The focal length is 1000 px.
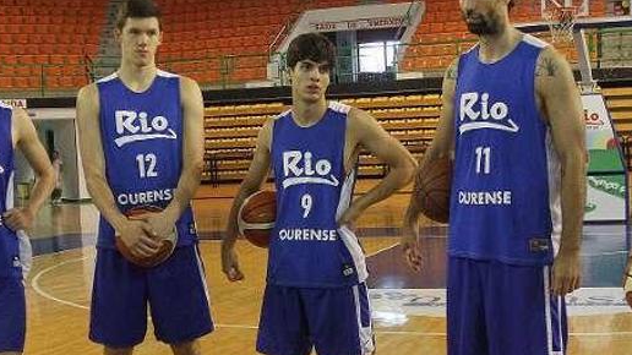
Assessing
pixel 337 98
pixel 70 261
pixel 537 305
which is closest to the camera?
pixel 537 305

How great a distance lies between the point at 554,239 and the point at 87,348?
430 cm

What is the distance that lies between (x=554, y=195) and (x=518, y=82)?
0.40 metres

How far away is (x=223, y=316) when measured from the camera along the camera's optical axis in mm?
7806

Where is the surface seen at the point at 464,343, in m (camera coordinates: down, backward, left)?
(0.57, -3.37, -0.51)

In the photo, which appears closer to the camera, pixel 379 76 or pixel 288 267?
pixel 288 267

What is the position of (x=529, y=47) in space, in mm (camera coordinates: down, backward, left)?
(-437, -3350, -717)

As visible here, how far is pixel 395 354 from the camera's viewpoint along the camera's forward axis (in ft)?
20.2

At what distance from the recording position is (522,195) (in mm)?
3308

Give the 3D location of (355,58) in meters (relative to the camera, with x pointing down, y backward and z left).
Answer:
(-2.35, -19.80, -0.79)

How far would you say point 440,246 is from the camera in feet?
35.9

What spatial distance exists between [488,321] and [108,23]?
2222cm

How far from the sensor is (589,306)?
7205 millimetres

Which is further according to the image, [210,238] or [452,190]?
[210,238]

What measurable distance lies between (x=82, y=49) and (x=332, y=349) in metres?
20.0

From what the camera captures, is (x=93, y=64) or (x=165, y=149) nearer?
(x=165, y=149)

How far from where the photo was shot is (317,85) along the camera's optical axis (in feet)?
12.5

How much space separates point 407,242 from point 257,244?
0.65 meters

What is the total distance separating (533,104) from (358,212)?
89cm

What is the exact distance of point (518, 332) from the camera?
3.27m

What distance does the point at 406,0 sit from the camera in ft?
74.7

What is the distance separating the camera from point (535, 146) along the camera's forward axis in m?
3.31

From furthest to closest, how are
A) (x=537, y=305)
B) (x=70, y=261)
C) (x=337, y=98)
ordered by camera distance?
(x=337, y=98) → (x=70, y=261) → (x=537, y=305)
